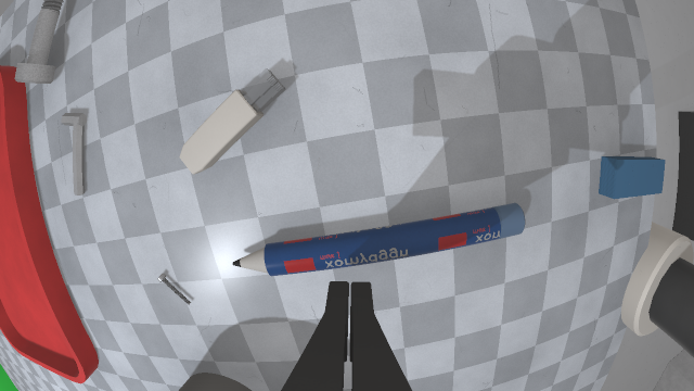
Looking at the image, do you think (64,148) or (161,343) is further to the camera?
(161,343)

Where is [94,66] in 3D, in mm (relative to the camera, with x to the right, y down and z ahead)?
(-148, -76, 120)

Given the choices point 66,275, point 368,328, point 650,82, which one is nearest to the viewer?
point 368,328

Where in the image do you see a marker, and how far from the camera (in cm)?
(386, 242), 12.5 cm

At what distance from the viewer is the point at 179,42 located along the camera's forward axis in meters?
0.119

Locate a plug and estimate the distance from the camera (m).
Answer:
(230,122), 0.117 m

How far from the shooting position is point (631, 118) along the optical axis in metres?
0.123

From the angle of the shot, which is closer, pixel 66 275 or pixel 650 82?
pixel 650 82

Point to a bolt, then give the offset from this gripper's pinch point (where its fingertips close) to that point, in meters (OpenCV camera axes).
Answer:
[172,288], offset (-0.101, 0.012, 0.028)

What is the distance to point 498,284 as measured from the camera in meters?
0.146

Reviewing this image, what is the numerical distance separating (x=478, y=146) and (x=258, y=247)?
0.117 metres

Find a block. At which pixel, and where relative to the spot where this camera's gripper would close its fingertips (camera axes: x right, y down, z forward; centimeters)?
(630, 176), offset (16.2, -5.2, 0.0)

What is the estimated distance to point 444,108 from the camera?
12.6 cm

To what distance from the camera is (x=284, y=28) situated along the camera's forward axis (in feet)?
0.390

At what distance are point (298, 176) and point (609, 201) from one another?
0.185 m

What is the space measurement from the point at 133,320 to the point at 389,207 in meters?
0.187

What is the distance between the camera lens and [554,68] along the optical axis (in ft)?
0.392

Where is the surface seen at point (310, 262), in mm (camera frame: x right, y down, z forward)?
(-16, 29, 126)

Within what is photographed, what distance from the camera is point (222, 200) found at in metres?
0.137

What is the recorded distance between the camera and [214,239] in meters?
0.142

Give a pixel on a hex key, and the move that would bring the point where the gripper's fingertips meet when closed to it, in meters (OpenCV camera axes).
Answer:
[78, 148], offset (-0.161, -0.069, 0.008)

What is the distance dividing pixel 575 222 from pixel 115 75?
0.274m
